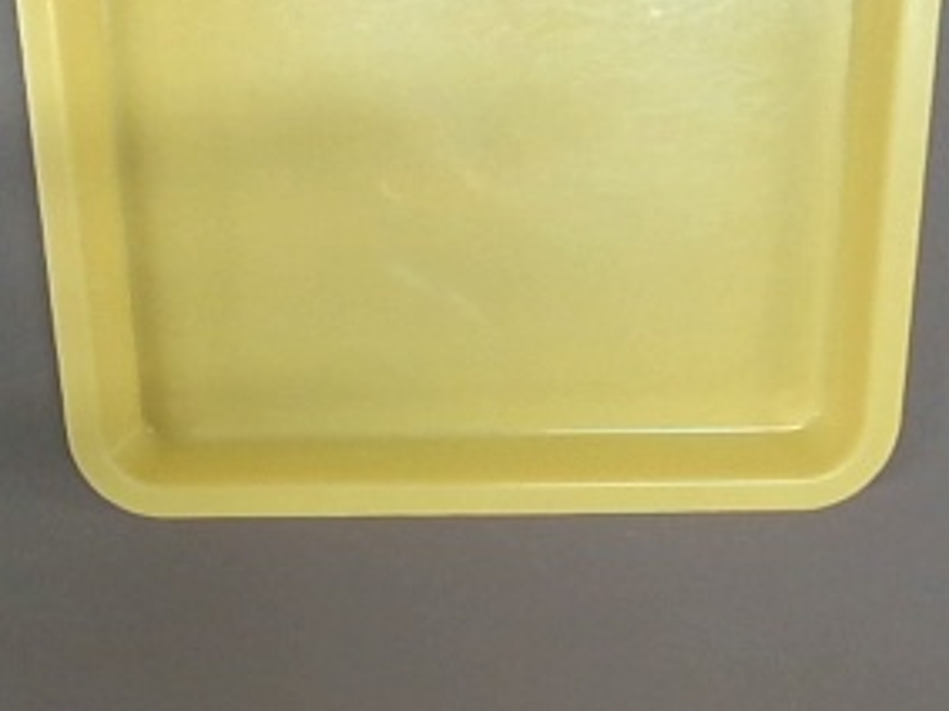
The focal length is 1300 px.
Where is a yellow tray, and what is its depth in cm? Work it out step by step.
Location: (484, 139)
Opposite edges: (37, 174), (922, 151)
Size in pixels = sqrt((922 - 37)^2 + (174 - 151)^2) = 885 px
Actual size: about 32.8 cm
Distance from the camera = focal length * actual size / size in pixels = 1300 * 32.8 / 885 = 48.2 cm
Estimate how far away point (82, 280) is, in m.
0.502
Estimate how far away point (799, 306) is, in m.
0.522
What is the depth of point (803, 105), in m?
0.496
